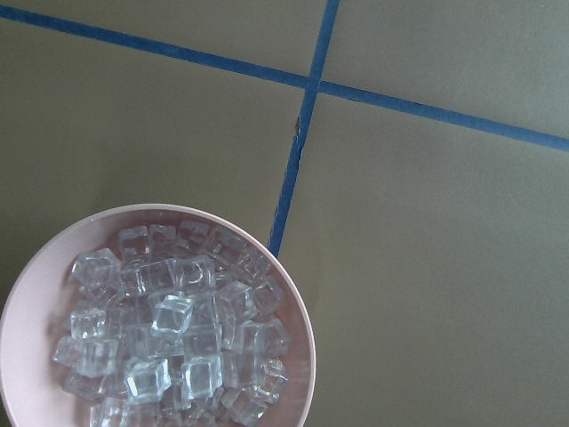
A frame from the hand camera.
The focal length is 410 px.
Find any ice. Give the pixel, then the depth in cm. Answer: (174, 334), 29.8 centimeters
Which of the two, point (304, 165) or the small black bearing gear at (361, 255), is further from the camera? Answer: This photo doesn't show any small black bearing gear.
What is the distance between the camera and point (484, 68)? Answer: 34.4 centimeters.
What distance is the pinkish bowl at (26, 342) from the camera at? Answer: 28.0 centimeters.
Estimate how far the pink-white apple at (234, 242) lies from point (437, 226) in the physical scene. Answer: I'd need a view that shows the pink-white apple, and this one doesn't.
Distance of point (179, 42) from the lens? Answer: 34.5 centimeters.
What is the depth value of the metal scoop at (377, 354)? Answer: No metal scoop in view, so I can't say.
